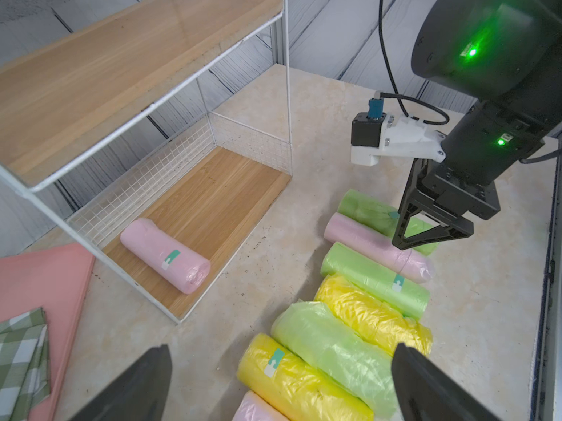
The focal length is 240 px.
fingers to the yellow roll at (294, 377) forward along the gripper's axis: 0.088 metres
the yellow roll at (294, 377) L/R of the jaws: Right
EE-frame vertical error the yellow roll at (294, 377): Down by 0.157 metres
